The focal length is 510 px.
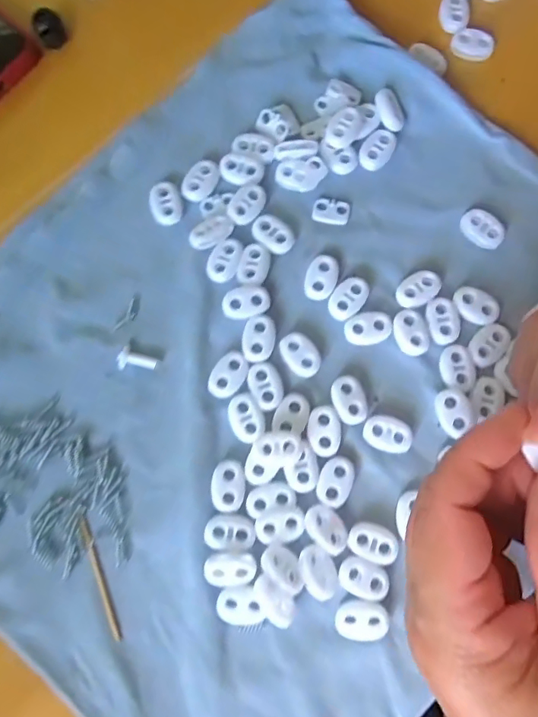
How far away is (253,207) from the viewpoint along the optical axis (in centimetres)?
25.2

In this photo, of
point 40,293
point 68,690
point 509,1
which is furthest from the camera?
point 509,1

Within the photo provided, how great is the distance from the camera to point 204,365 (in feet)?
0.790

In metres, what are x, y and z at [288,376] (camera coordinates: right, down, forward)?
(0.009, 0.008, 0.240)

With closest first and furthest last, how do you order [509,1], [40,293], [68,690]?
[68,690] → [40,293] → [509,1]

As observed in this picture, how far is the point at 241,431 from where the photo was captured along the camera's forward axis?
0.764 feet

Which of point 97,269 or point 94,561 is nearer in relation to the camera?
point 94,561

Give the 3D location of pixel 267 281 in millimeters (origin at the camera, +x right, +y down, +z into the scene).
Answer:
(-1, -38, 248)

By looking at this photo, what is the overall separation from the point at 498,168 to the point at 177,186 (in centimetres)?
16.4

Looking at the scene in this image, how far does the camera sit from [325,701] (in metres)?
0.217

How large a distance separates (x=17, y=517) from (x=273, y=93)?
247 mm

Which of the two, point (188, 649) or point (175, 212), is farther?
point (175, 212)

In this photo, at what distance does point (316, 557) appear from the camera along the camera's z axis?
0.731 ft

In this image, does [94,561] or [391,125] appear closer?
[94,561]

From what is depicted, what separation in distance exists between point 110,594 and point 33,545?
0.135 feet

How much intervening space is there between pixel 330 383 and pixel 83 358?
120mm

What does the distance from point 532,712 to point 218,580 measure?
0.125m

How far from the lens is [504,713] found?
13.5cm

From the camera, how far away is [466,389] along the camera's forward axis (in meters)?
0.234

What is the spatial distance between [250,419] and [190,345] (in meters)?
0.046

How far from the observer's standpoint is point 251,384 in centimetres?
23.7

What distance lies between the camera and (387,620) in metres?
0.216

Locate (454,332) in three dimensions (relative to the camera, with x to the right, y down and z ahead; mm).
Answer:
(88, -12, 240)
